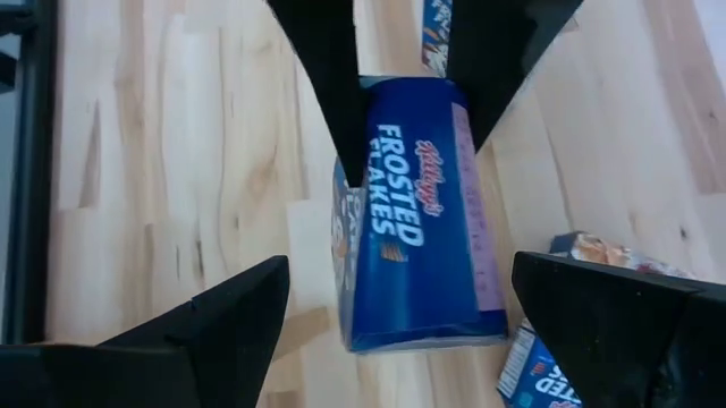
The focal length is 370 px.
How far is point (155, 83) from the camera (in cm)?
34.8
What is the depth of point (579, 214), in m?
0.28
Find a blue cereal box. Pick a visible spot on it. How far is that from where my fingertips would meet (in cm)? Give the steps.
Where the fingertips would meet: pixel (400, 271), depth: about 11.0 cm
Blue cereal box: pixel (420, 294), depth: about 8.1 cm
Forward = object depth - fingertip depth = 8.1 - 11.0 = -2.9 cm
Right of the fingertips: about 0.2 cm
Down from the fingertips: about 0.0 cm
Straight-line distance = sqrt(forward^2 + right^2 + down^2) = sqrt((-2.9)^2 + 0.2^2 + 0.0^2) = 2.9 cm
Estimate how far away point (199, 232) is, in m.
0.32
